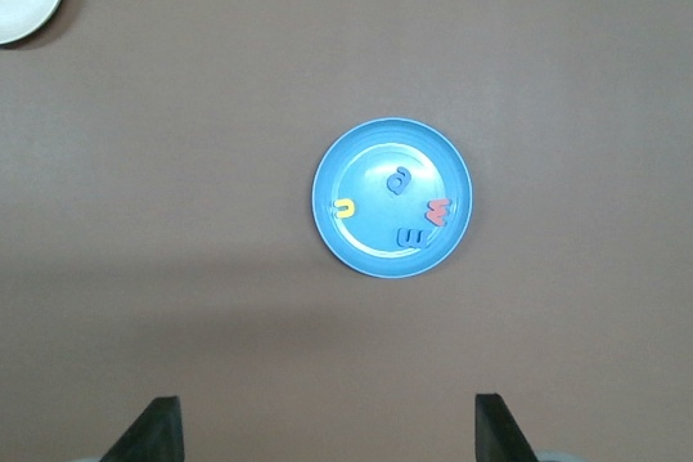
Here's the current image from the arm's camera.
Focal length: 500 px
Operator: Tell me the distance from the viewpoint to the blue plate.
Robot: It's about 24.7 inches away.
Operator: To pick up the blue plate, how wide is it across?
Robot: Just about 7.8 inches.
